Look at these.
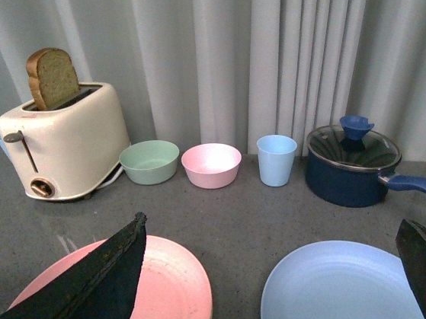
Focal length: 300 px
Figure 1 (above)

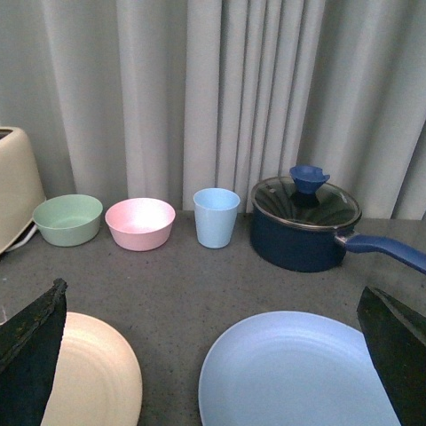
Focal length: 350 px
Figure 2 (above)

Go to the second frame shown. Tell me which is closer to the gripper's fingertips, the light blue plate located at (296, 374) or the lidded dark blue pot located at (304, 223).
light blue plate
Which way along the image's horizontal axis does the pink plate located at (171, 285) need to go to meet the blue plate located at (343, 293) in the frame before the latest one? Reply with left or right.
right
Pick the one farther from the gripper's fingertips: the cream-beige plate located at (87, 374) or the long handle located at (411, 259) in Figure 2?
long handle
